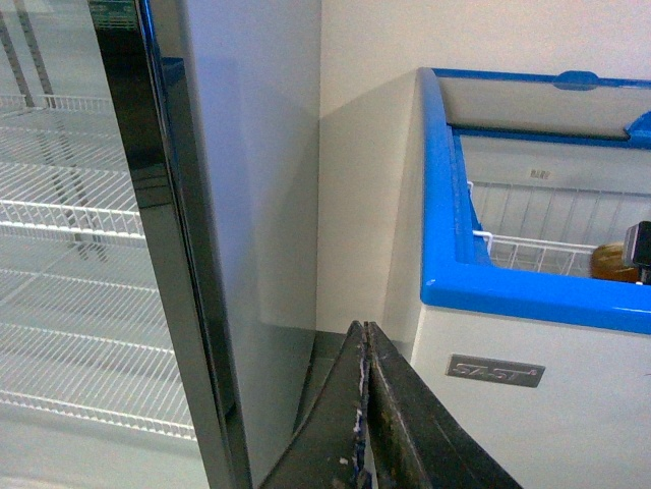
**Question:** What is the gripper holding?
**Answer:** Nothing

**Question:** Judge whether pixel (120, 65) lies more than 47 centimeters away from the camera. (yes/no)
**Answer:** No

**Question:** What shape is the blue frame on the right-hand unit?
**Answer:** Rectangular with rounded corners

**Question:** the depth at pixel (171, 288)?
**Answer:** 33.1 centimeters

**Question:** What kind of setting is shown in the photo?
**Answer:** It is an indoor space with white refrigerator-like cabinets against a plain wall.

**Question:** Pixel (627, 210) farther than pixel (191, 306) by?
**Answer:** 39.1 centimeters

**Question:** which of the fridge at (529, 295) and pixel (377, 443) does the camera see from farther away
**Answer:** The fridge at (529, 295)

